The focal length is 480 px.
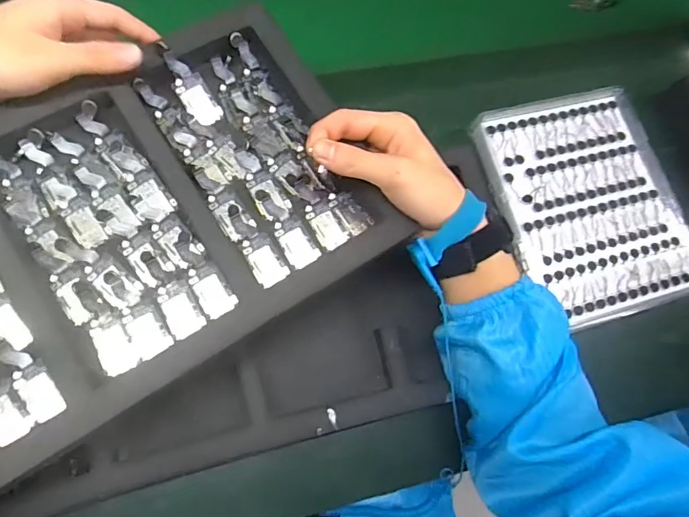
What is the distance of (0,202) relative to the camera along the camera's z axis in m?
0.31

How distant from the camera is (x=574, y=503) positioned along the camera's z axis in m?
0.31

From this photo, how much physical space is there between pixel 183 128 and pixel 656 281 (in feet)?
1.42

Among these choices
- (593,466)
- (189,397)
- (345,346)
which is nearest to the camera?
(593,466)

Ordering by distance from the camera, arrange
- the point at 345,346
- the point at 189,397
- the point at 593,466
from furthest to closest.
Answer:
the point at 345,346, the point at 189,397, the point at 593,466

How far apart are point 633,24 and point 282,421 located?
55.7cm

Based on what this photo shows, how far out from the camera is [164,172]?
1.129 feet

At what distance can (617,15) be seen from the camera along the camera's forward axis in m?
0.54

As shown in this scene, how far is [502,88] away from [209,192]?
325mm

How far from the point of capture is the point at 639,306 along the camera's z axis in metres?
0.45

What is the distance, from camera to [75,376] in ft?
0.94

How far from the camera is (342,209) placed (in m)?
0.36

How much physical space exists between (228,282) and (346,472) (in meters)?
0.20

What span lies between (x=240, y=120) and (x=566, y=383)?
0.984 feet

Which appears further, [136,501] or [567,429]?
[136,501]

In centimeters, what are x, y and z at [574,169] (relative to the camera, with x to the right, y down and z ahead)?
(22.3, -8.6, 46.6)

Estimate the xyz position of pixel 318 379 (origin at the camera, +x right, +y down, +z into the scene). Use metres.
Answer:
(-0.023, 0.105, 0.416)

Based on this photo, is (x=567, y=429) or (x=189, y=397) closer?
(x=567, y=429)

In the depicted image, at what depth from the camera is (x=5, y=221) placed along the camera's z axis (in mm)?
311

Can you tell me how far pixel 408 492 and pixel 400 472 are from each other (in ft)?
0.33

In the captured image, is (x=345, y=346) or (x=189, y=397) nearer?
(x=189, y=397)

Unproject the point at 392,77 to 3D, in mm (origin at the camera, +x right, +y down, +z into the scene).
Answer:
(49, -184, 488)

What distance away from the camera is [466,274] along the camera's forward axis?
0.35m
